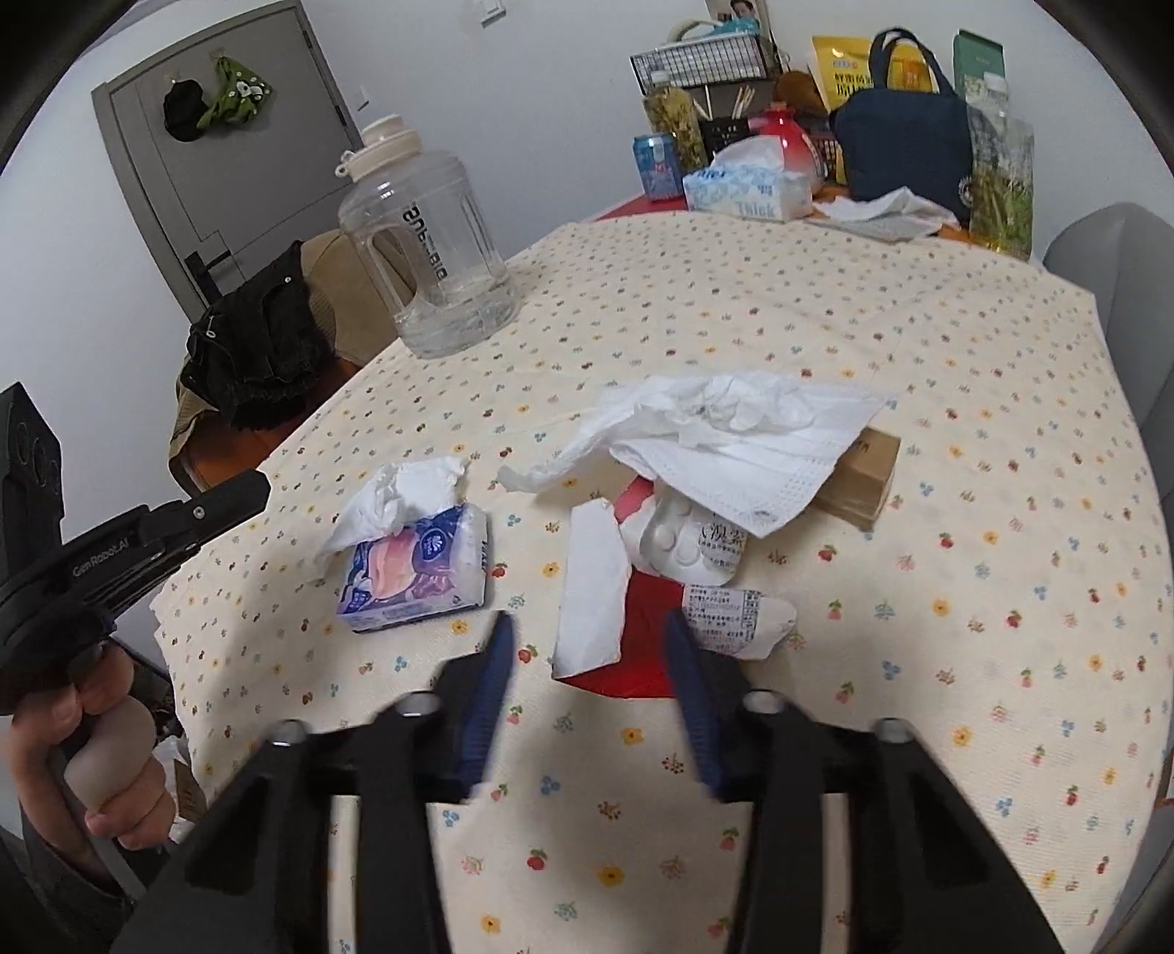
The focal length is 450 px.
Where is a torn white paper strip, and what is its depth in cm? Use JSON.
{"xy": [591, 588], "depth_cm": 11.7}
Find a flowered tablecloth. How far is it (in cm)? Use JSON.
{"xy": [954, 661], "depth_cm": 11.3}
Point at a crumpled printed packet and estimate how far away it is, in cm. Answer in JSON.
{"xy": [731, 619], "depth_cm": 15.2}
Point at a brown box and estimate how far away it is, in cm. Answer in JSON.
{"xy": [866, 470], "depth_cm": 13.9}
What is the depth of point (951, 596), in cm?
12.8
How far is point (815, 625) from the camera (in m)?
0.142
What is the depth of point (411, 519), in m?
0.217
